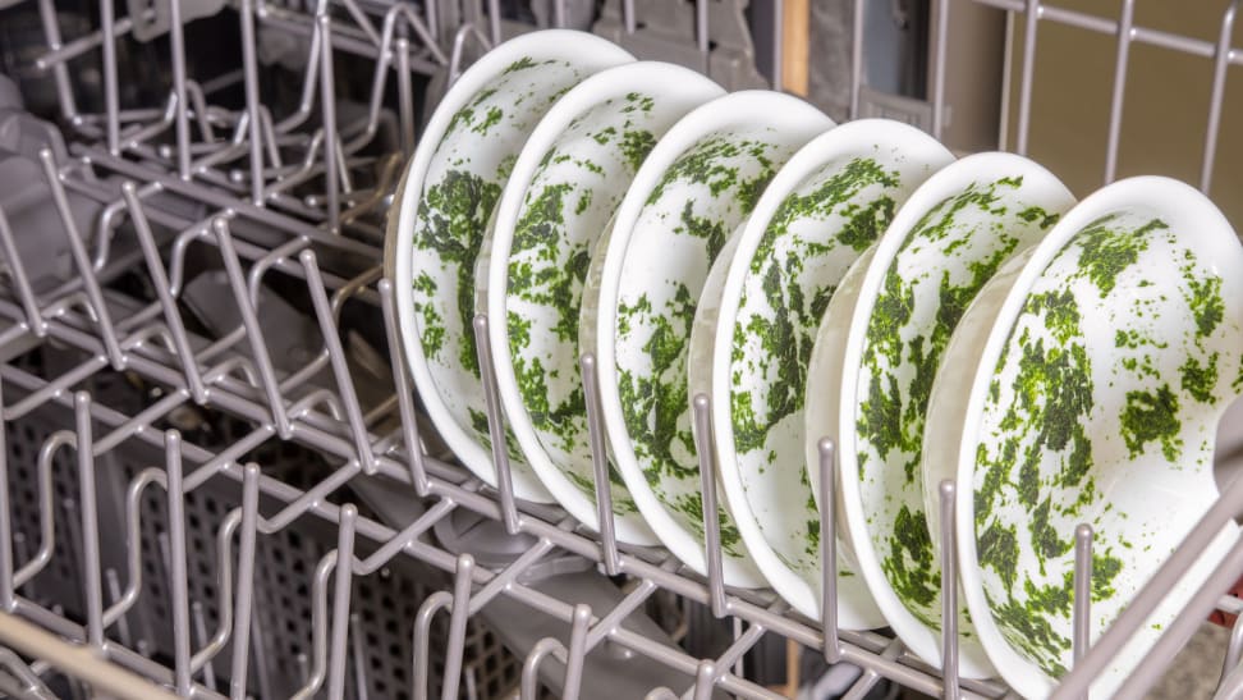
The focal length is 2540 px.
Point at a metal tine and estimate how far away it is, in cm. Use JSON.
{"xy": [88, 520], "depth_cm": 83.0}
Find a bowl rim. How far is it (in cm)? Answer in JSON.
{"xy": [848, 397], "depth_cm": 76.2}
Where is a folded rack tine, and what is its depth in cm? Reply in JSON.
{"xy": [829, 548], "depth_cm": 76.4}
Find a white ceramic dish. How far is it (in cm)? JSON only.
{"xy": [907, 369], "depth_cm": 77.5}
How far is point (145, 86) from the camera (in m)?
1.080
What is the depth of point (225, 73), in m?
1.103
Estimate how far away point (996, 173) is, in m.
0.792
